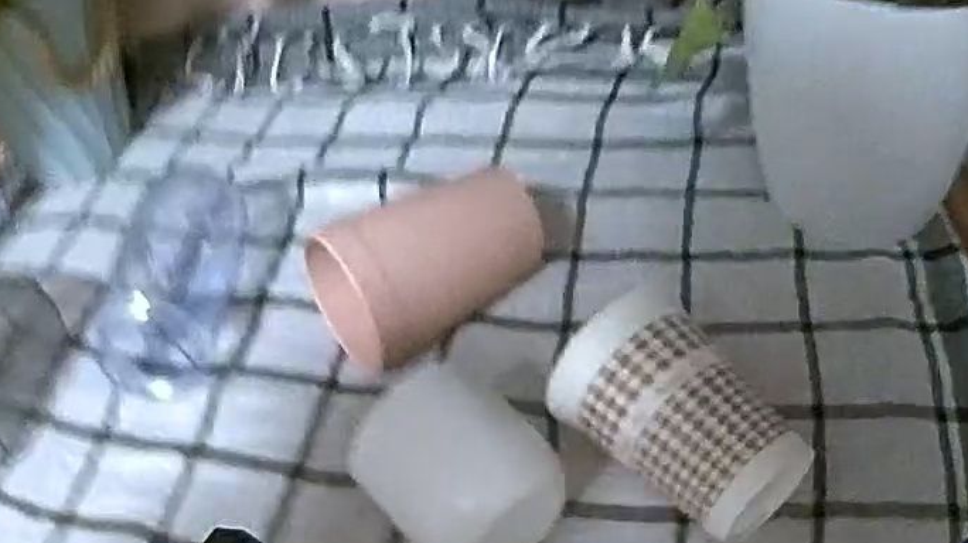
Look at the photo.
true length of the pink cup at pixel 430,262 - 12 centimeters
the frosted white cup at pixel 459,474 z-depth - 30 centimeters
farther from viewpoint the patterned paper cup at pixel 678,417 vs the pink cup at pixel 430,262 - the pink cup
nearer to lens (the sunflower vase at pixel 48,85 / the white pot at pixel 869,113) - the white pot
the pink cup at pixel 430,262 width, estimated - 7 centimeters
